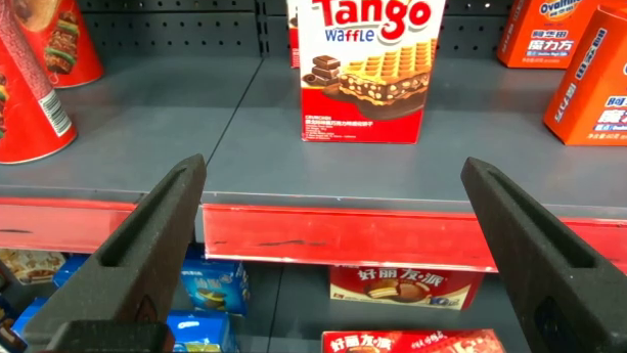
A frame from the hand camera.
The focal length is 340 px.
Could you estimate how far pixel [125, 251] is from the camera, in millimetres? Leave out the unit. 80
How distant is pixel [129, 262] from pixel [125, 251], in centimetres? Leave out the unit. 0.6
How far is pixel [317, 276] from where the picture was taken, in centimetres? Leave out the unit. 65.8
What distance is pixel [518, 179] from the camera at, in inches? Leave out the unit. 9.6
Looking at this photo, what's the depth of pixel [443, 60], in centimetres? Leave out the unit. 43.8
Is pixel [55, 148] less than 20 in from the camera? yep
